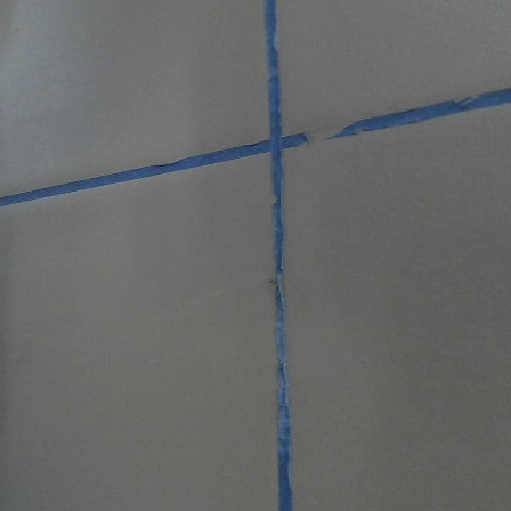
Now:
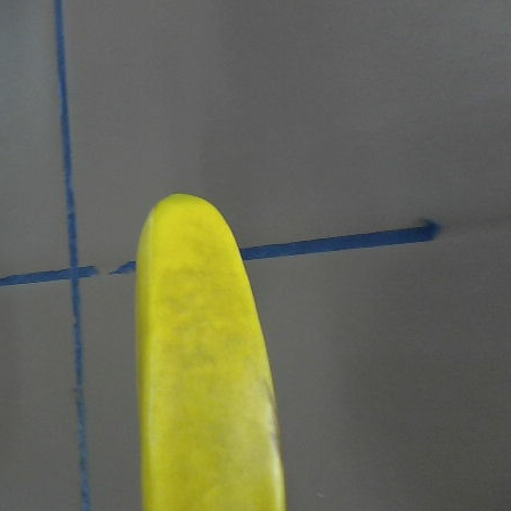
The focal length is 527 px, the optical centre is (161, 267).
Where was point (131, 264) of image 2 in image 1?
[361, 122]
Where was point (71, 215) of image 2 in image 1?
[273, 79]
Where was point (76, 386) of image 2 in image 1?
[277, 277]
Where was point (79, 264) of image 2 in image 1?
[283, 133]
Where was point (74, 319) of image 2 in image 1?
[276, 198]
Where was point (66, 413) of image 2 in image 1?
[262, 311]
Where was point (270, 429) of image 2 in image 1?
out of view
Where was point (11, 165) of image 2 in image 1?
[190, 36]
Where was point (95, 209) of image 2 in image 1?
[308, 67]
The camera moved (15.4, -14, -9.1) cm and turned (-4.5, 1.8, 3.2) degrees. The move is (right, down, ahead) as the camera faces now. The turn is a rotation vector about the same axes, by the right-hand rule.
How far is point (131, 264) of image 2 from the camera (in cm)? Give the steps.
Match in image 1: (361, 122)
Lens distortion: small
With the camera's turn undone = (361, 122) rotated by (4.5, -1.8, -3.2) degrees = (338, 68)
Disparity in x = 338 - 131 = 207 px
Pixels from centre = 338 - 161 = 177 px
Depth = (focal length · move right - pixels from centre · move ahead) / disparity = (527 · 15.4 - 177 · (-9.1)) / 207 = (8115.8 - (-1610.7)) / 207 = 9726.5 / 207 = 47.0 cm
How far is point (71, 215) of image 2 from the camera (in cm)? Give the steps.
Match in image 1: (273, 79)
Lens distortion: small
With the camera's turn undone = (273, 79) rotated by (4.5, -1.8, -3.2) degrees = (247, 26)
Disparity in y = 26 - 215 = -189 px
Pixels from centre = 26 - 267 = -241 px
Depth = (focal length · move down - pixels from centre · move ahead) / disparity = (527 · (-14) - (-241) · (-9.1)) / (-189) = (-7378 - 2193.1) / (-189) = -9571.1 / (-189) = 50.6 cm
